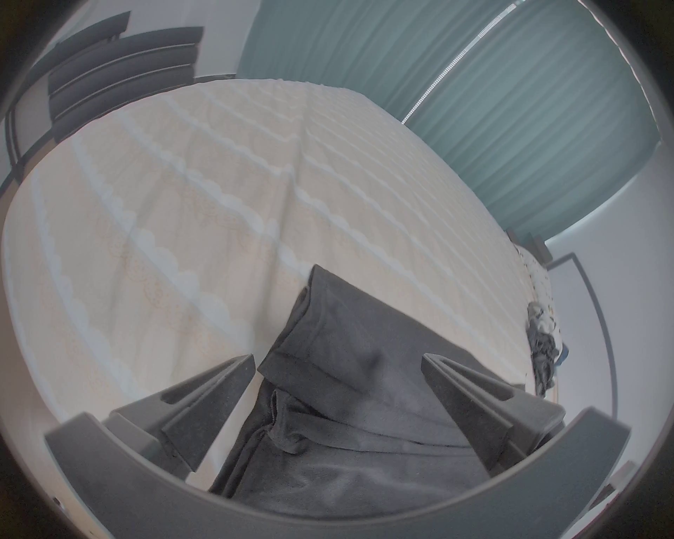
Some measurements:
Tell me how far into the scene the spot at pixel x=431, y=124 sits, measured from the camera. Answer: 102.4 cm.
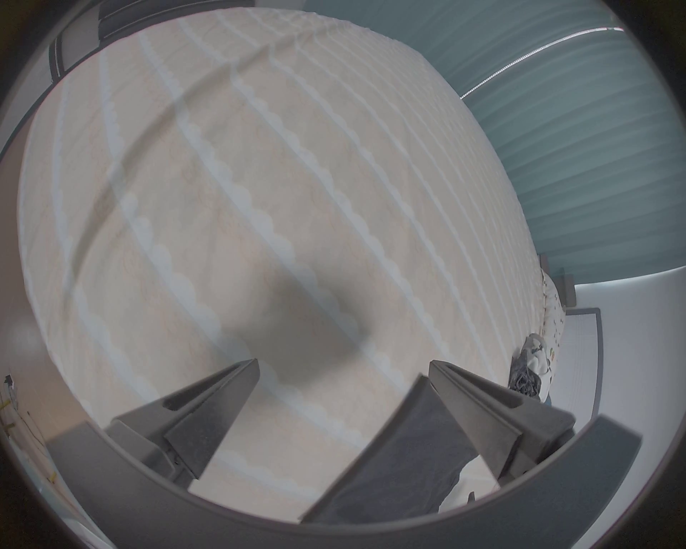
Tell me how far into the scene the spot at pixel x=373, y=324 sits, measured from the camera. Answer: 17.5 cm.
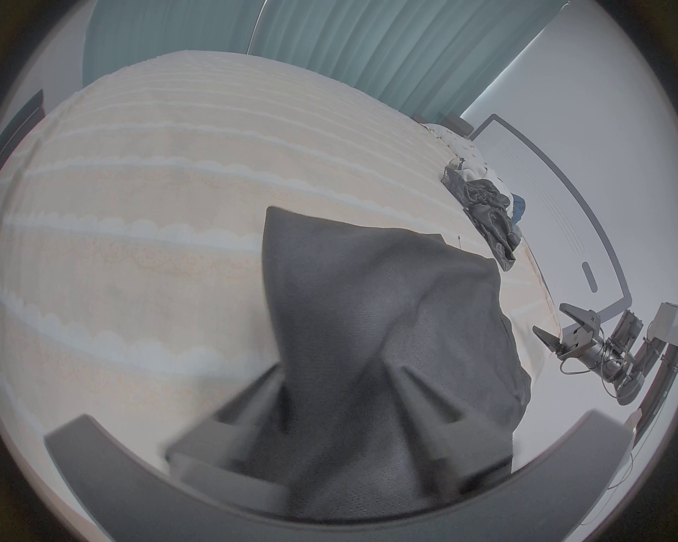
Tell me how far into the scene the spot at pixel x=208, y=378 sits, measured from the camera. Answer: 7.2 cm.
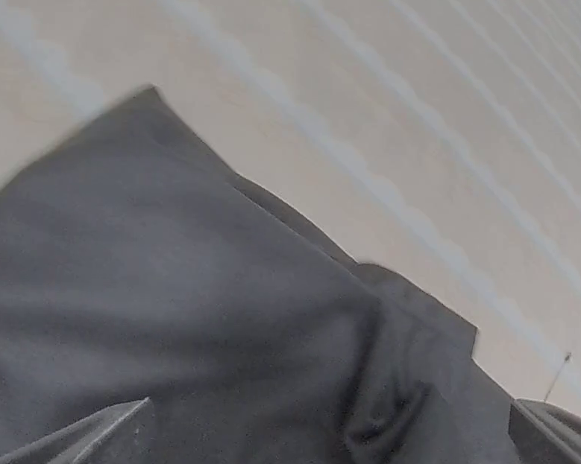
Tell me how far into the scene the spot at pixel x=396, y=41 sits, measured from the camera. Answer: 25.3 cm.
